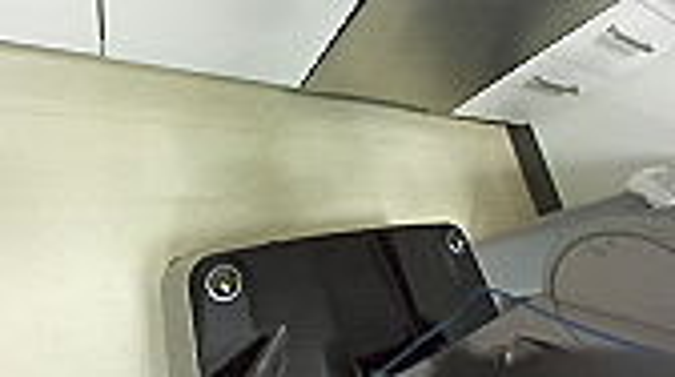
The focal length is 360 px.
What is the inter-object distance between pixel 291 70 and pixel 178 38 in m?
0.278

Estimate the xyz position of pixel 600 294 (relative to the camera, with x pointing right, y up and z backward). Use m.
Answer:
(0.232, -0.094, -0.321)

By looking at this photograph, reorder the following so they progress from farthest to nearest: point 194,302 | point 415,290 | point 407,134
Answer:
1. point 407,134
2. point 415,290
3. point 194,302

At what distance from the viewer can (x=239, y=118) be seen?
3.348ft

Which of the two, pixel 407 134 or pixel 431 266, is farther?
pixel 407 134

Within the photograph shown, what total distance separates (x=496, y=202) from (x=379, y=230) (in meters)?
0.871

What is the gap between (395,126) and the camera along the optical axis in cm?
133.0

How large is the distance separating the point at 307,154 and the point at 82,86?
576 millimetres

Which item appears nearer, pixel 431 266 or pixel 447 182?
pixel 431 266

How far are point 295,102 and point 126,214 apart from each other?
1.896 ft

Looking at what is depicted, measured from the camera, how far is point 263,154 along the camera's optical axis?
3.341 feet

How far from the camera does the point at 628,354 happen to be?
0.700 feet

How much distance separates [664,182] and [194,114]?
3.642ft

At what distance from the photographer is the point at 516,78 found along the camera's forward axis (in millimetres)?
1198

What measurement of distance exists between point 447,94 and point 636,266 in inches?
39.59

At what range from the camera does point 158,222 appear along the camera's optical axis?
0.827m

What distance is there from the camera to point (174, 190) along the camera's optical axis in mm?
868

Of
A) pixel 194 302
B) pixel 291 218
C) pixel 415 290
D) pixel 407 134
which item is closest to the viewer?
pixel 194 302

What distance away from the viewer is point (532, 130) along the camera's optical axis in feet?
5.286

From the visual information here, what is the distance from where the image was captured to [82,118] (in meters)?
0.824

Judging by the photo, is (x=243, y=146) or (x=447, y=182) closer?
(x=243, y=146)

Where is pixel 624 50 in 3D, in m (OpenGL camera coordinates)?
(0.901, 0.436, -1.140)

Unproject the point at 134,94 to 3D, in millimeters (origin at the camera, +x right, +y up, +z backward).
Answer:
(-501, 234, -900)
